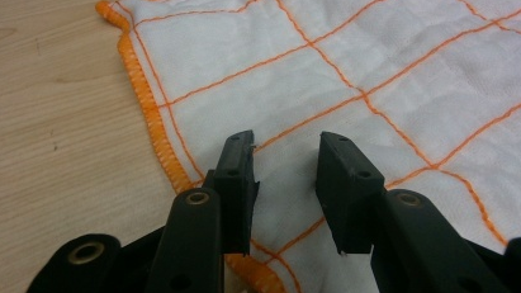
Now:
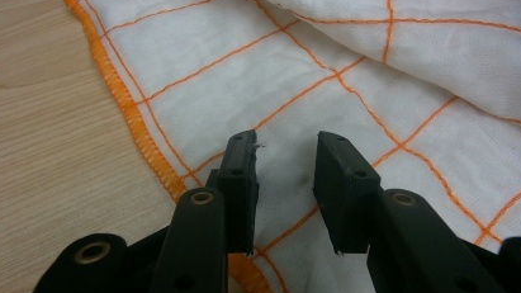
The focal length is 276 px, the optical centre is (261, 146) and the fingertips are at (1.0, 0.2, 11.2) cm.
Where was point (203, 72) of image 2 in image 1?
[227, 82]
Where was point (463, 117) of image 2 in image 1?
[501, 143]
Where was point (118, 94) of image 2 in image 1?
[141, 94]
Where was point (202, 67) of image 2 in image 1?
[226, 76]
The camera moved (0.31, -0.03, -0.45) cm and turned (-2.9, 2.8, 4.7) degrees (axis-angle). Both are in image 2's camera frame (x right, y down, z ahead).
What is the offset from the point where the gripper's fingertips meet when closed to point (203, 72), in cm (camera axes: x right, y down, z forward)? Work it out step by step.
Same point in image 1: (227, 82)
Lens distortion: small
Corrected for the turn = (227, 82) rotated by (2.9, -2.8, -4.7) degrees = (207, 70)
Shift in x = 207 - 203 = 4 px, too small to triangulate
Depth by eye ≈ 13.9 cm
Right of the camera = (x - centre x) × depth / focal length = (203 - 261) × 13.9 / 276 = -2.9 cm
Down from the camera = (y - centre y) × depth / focal length = (72 - 146) × 13.9 / 276 = -3.7 cm
From the fingertips = (right, down, depth) - fingertips = (-2.9, -3.7, 13.9) - (1.0, 0.2, 11.2) = (-3.9, -3.9, 2.7) cm
If I closed now, would that point be between the fingertips? no
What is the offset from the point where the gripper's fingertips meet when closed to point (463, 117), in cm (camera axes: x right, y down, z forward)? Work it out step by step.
Same point in image 1: (501, 143)
Lens distortion: small
Corrected for the turn = (501, 143) rotated by (2.9, -2.8, -4.7) degrees = (477, 111)
Shift in x = 477 - 463 = 14 px
Pixels from centre = 477 - 261 = 216 px
Depth = (focal length × move right - pixels from centre × move ahead) / shift = (276 × 0.31 - 216 × (-0.45)) / 14 = (85.56 - (-97.2)) / 14 = 182.76 / 14 = 13.1 cm
Right of the camera = (x - centre x) × depth / focal length = (463 - 261) × 13.1 / 276 = 9.6 cm
Down from the camera = (y - centre y) × depth / focal length = (117 - 146) × 13.1 / 276 = -1.4 cm
From the fingertips = (right, down, depth) - fingertips = (9.6, -1.4, 13.1) - (1.0, 0.2, 11.2) = (8.6, -1.6, 1.9) cm
If I closed now, would that point be between the fingertips? no
